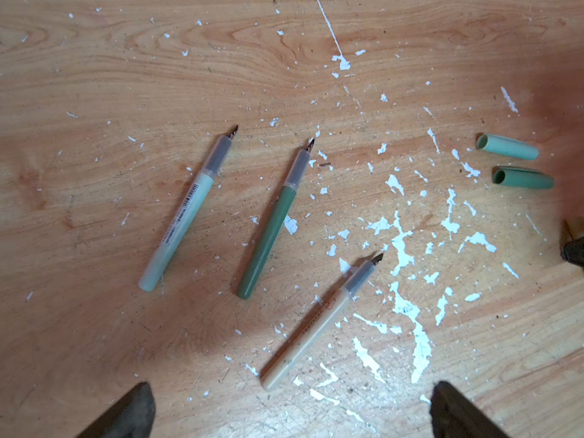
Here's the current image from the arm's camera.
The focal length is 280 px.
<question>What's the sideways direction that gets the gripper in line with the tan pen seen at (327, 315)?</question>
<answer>right</answer>
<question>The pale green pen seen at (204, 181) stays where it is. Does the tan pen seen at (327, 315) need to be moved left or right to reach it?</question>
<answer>left</answer>
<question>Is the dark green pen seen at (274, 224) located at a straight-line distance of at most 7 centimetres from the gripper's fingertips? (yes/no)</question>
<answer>no</answer>
